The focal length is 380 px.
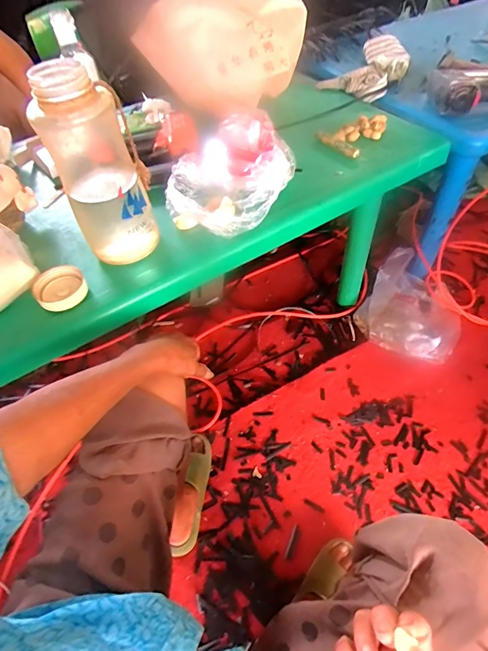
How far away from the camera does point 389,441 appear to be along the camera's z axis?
0.871 meters

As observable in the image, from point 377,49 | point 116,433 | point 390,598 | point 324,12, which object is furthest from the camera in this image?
point 324,12

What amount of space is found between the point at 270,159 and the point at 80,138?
0.282 meters

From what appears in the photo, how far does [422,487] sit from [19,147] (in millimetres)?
1150

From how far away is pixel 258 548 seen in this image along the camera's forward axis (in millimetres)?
759

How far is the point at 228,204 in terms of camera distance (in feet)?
1.927

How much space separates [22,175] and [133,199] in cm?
41.9

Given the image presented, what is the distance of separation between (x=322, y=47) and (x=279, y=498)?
3.549ft

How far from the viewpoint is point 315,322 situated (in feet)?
3.596

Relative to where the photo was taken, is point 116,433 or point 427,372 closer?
point 116,433

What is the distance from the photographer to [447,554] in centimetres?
35.6

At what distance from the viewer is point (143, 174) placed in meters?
0.527

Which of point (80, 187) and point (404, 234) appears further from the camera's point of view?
point (404, 234)

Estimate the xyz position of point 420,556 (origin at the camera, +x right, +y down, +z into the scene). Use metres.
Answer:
(0.165, 0.216, 0.357)

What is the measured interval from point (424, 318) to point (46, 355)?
855 millimetres

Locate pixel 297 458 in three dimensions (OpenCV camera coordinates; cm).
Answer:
(12.0, 30.1, 86.0)

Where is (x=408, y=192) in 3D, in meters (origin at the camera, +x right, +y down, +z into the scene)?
(0.527, -0.428, 1.217)

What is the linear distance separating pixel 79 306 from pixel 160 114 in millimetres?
478

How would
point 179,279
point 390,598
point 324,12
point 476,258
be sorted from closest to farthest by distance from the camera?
point 390,598, point 179,279, point 476,258, point 324,12

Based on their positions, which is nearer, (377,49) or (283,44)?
(283,44)

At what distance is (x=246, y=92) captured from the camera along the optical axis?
2.424 ft

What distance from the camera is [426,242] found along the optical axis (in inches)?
40.10

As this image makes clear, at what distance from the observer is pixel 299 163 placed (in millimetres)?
676
